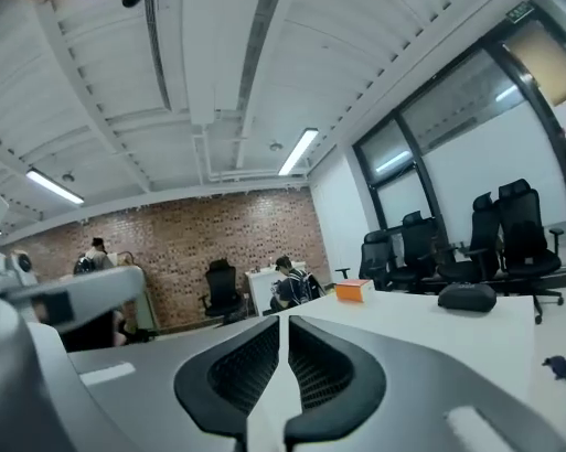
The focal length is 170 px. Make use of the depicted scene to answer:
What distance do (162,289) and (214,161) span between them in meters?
2.516

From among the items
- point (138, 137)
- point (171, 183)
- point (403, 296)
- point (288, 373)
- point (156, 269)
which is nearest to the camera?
point (288, 373)

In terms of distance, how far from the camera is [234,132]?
231.1 centimetres

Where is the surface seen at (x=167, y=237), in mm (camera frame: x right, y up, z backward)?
(-2147, -194, -2702)

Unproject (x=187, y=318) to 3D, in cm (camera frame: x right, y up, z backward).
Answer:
(-173.1, -164.5, -248.2)

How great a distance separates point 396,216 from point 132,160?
4.306m

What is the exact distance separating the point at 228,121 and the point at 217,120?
15.5cm

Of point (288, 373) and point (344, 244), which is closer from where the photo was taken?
point (288, 373)

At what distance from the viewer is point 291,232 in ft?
11.708

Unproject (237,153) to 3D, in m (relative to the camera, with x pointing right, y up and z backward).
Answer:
(-0.749, 1.214, -2.619)

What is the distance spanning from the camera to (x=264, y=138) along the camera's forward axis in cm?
259.0

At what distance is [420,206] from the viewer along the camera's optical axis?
76.55 inches

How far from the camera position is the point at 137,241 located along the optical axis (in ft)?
8.164

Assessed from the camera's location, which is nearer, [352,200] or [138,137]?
[138,137]

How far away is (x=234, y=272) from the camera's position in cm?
257.1

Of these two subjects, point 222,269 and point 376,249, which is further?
point 222,269

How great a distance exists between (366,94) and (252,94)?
163.8 cm

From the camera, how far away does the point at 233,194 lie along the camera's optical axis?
10.958ft

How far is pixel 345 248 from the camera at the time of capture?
3.095 meters

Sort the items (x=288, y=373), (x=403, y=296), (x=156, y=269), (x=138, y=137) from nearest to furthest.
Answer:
1. (x=288, y=373)
2. (x=403, y=296)
3. (x=138, y=137)
4. (x=156, y=269)

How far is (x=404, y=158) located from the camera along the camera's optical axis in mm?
2050

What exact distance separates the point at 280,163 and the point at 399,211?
8.044 ft

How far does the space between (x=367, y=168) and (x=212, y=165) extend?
285.5 cm
